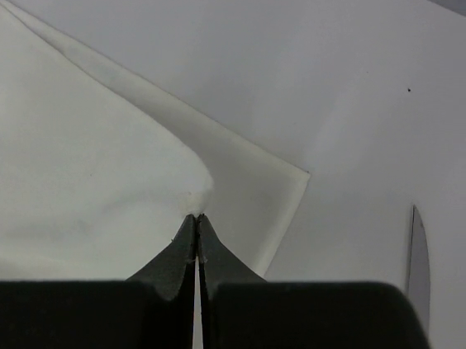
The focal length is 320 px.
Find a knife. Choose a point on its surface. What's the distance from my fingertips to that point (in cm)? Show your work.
Where the fingertips would meet: pixel (195, 223), depth: about 14.9 cm
Knife: pixel (417, 284), depth: about 25.3 cm
Forward = object depth - fingertip depth = 25.3 - 14.9 = 10.4 cm
Right of the fingertips: about 17.4 cm
Down from the fingertips: about 6.3 cm
Distance = sqrt(forward^2 + right^2 + down^2) = sqrt(10.4^2 + 17.4^2 + 6.3^2) = 21.2 cm
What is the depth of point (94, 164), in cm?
27.0
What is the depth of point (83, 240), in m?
0.265
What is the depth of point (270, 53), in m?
0.273
